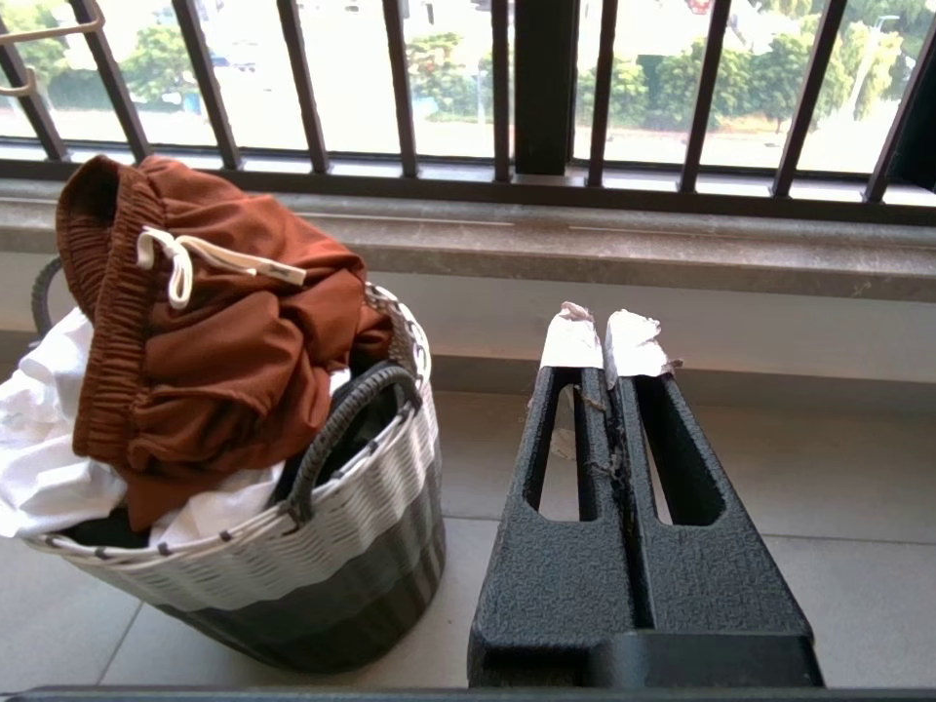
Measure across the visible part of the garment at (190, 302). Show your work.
Real size ≈ 27.5 cm
Opposite edges: (121, 165), (272, 463)
Size in pixels = sqrt((272 - 121)^2 + (463 - 165)^2) = 334 px
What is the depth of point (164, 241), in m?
0.498
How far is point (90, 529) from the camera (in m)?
0.467
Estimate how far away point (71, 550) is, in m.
0.450
